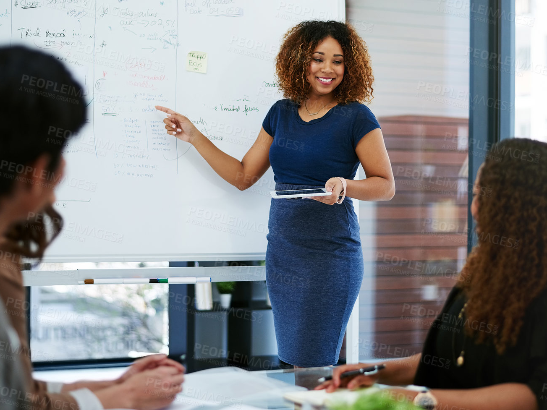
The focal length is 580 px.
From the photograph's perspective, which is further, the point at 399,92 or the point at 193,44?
the point at 399,92

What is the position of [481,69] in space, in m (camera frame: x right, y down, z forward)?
(0.86, -0.56, 2.43)

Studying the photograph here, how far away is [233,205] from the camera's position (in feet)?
7.82

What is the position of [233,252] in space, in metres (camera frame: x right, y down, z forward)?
(-0.16, 0.20, 2.38)

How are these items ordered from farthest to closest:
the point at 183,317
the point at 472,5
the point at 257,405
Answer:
the point at 183,317 → the point at 472,5 → the point at 257,405

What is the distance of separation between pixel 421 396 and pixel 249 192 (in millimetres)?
1485

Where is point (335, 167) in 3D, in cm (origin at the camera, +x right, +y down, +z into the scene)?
(22, -13, 206)

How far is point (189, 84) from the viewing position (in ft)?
7.65

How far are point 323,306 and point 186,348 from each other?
1345 millimetres

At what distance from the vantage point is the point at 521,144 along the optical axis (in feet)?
3.88

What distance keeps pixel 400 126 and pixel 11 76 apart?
7.71 ft

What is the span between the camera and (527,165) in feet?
3.80

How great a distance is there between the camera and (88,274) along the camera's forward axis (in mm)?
2218

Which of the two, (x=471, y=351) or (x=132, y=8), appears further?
(x=132, y=8)

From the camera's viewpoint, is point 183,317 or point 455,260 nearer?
point 455,260

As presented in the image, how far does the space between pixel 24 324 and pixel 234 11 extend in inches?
66.1

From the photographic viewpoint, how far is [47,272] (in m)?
2.19

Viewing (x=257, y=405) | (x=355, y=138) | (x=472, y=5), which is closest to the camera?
(x=257, y=405)

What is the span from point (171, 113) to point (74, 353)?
5.62 feet

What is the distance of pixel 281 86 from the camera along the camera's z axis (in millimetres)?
2248

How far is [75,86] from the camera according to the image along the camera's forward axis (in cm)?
75

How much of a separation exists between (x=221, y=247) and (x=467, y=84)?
125 centimetres

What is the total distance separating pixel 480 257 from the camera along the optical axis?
1230 millimetres
